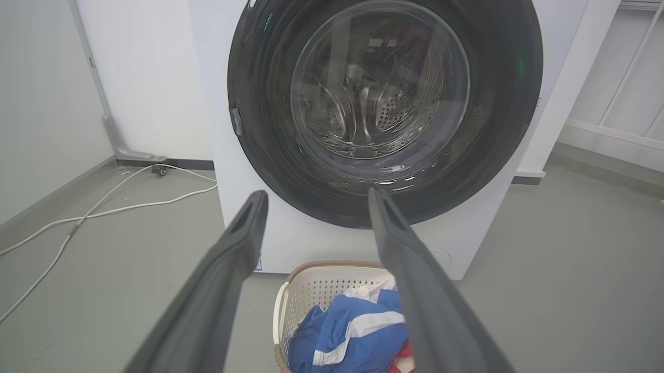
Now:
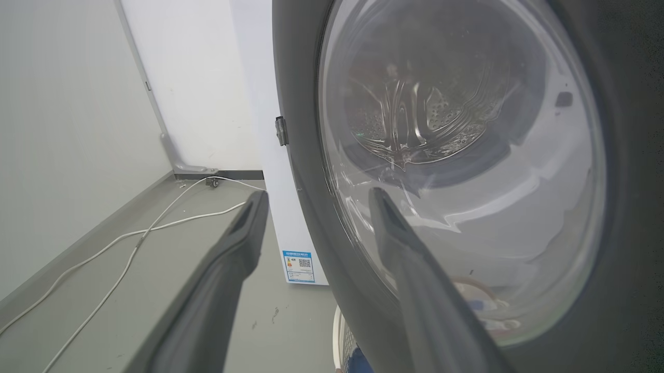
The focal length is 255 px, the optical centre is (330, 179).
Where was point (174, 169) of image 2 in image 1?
[116, 154]
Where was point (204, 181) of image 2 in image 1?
[150, 169]
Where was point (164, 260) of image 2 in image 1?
[101, 249]
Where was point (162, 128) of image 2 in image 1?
[105, 109]
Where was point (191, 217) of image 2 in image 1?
[133, 205]
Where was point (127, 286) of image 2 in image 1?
[58, 275]
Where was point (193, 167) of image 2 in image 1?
[138, 153]
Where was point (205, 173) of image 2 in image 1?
[151, 160]
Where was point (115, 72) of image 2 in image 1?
[55, 44]
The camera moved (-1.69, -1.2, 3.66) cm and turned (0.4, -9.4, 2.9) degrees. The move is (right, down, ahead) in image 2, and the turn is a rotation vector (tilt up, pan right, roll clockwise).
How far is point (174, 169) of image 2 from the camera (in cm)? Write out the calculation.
Same point in image 1: (116, 154)
Lens distortion: small
Corrected for the turn = (116, 154) rotated by (-0.4, 9.4, -2.9) degrees = (178, 167)
Parallax in x = 178 - 174 = 4 px, too small to triangulate
Depth by eye ≈ 118.2 cm
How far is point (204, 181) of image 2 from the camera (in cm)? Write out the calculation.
Same point in image 1: (150, 169)
Lens distortion: small
Corrected for the turn = (150, 169) rotated by (-0.4, 9.4, -2.9) degrees = (206, 179)
Parallax in x = 206 - 204 = 2 px, too small to triangulate
Depth by eye ≈ 121.2 cm
